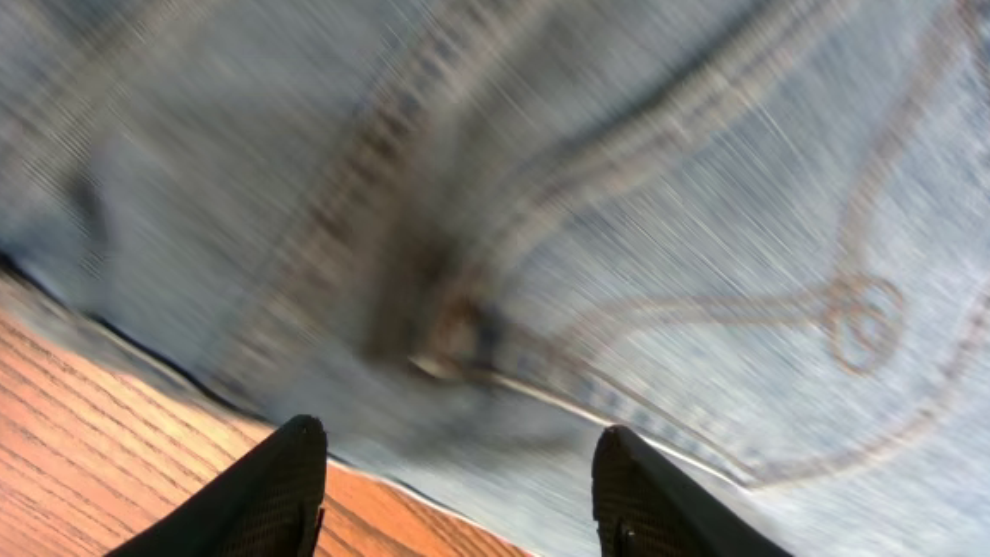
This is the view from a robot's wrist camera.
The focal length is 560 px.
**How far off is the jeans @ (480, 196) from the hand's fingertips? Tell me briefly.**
About 2.7 in straight-line.

